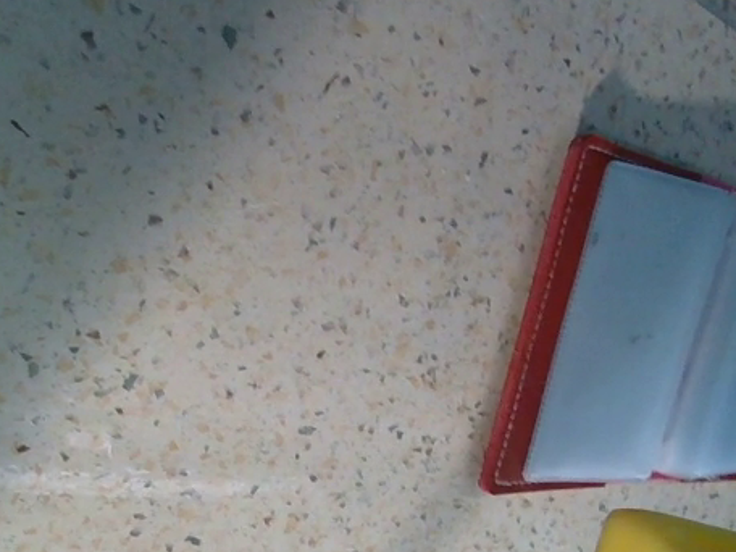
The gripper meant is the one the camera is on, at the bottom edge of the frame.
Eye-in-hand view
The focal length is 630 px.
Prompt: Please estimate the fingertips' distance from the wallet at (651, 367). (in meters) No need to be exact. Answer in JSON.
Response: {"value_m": 0.15}

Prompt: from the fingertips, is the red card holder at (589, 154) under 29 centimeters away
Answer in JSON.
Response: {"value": true}

